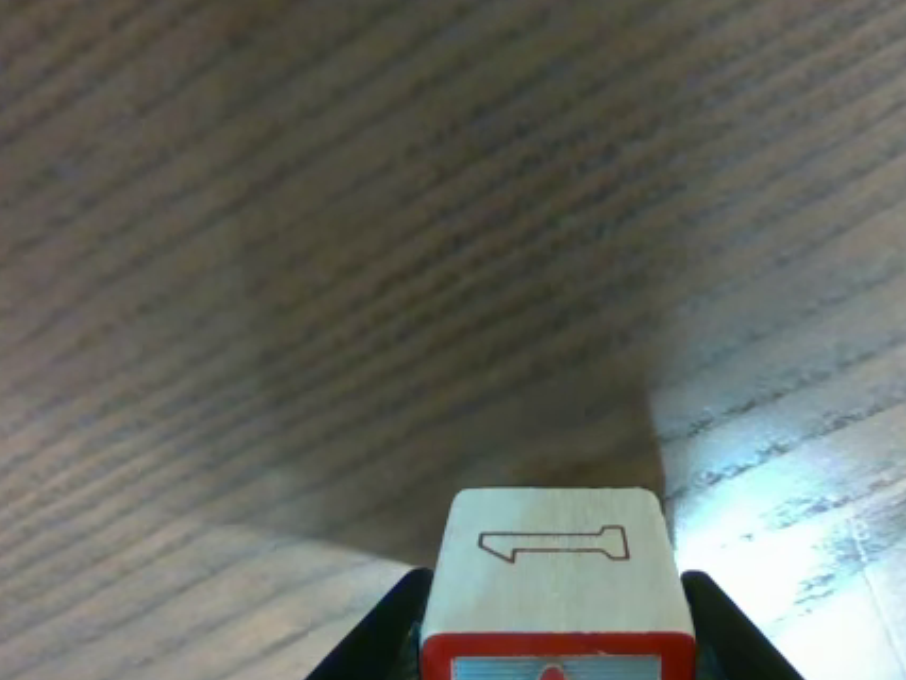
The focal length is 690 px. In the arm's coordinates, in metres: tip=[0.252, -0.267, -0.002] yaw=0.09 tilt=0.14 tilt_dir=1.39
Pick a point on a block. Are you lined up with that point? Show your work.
Block: at (558, 566)
Where the gripper would land: (544, 608)
Gap right in the image ≈ 0.002 m
Gap up in the image ≈ 0.012 m
Image right, in the arm's axes = (cos(yaw), sin(yaw)) = (cos(0.09), sin(0.09)) = (0.996, 0.090)
Image up, in the arm's axes = (-sin(yaw), cos(yaw)) = (-0.090, 0.996)
Move = gap right × image right + gap up × image up = 0.002 × (0.996, 0.090) + 0.012 × (-0.090, 0.996) = (0.001, 0.012) m
New position = tip + move = (0.252, -0.267) + (0.001, 0.012) = (0.253, -0.255) m
Distance to move = √(0.001² + 0.012²) = 0.012 m
Lined up (within 0.02 m)? 0.012 < 0.02, so yes
